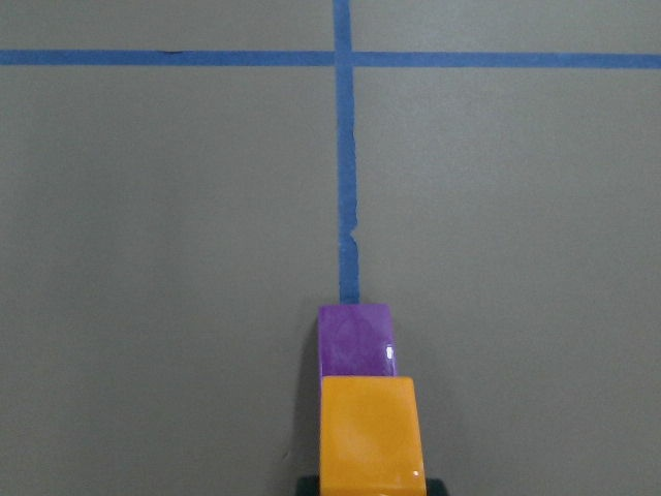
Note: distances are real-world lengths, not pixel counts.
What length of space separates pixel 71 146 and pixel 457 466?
244mm

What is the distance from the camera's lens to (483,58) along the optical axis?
273mm

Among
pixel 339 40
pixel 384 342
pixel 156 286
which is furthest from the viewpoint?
pixel 339 40

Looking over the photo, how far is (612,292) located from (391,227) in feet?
0.37

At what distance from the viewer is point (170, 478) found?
0.20 m

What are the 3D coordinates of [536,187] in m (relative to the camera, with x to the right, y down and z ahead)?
(0.108, -0.031, 0.251)

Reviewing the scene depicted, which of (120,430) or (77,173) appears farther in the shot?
(77,173)

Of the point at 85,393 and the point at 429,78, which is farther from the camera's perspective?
the point at 429,78

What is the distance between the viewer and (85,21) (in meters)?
0.27

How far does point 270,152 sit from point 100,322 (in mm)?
117

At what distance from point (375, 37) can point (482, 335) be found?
0.574 feet

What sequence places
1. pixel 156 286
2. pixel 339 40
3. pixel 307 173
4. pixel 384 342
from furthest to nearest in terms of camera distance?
1. pixel 339 40
2. pixel 307 173
3. pixel 156 286
4. pixel 384 342

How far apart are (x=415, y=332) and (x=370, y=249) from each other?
0.05m

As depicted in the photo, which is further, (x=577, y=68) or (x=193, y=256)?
(x=577, y=68)

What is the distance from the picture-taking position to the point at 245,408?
0.21 m

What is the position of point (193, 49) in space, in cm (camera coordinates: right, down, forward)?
(-7.7, -11.1, 26.7)

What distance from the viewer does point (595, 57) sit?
0.28 meters

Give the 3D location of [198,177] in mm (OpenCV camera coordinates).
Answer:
(-68, -36, 245)

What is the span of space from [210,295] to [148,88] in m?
0.12

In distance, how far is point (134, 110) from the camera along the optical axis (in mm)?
255

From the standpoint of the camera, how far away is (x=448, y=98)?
265 millimetres

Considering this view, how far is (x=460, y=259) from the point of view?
238 mm

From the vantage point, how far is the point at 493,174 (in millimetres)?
252
